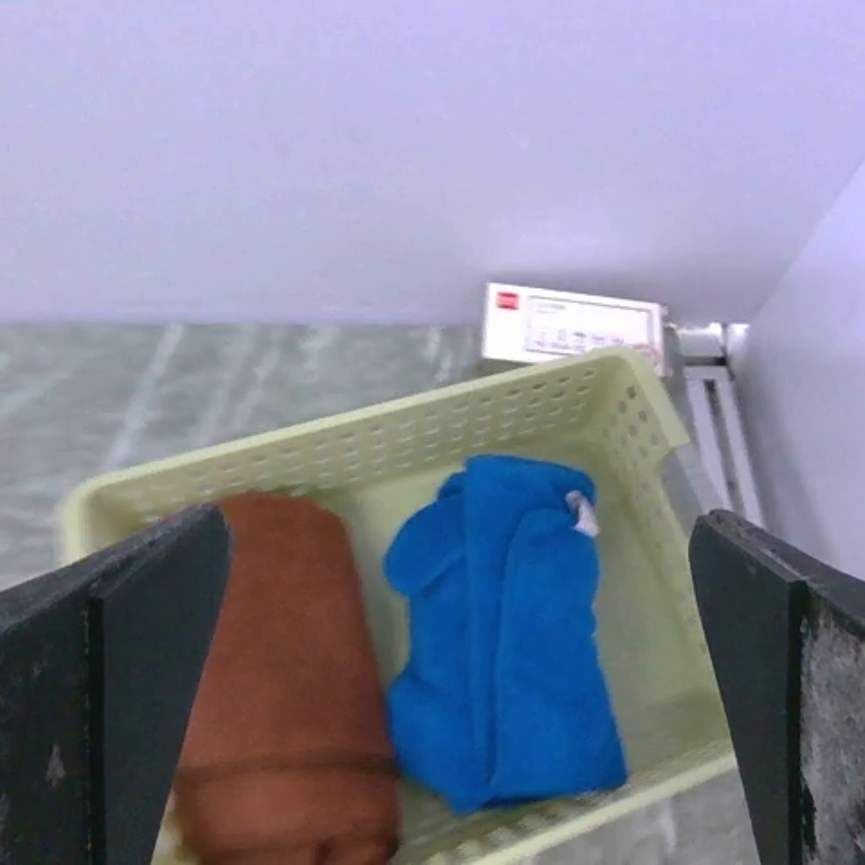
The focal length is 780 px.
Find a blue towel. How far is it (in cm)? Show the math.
Location: (505, 734)
Edges: (475, 458), (514, 800)
Apparent size = sqrt((514 - 475)**2 + (800 - 458)**2) = 344 px
Physical size ~ 15.8 cm
Depth = focal length * physical size / apparent size = 780 * 15.8 / 344 = 35.8 cm
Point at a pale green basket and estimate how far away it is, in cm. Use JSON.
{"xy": [579, 413], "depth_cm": 46.0}
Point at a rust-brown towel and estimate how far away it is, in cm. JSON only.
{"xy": [287, 764], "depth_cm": 32.7}
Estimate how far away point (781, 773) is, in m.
0.104
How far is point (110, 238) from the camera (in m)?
0.428
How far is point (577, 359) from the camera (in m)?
0.415
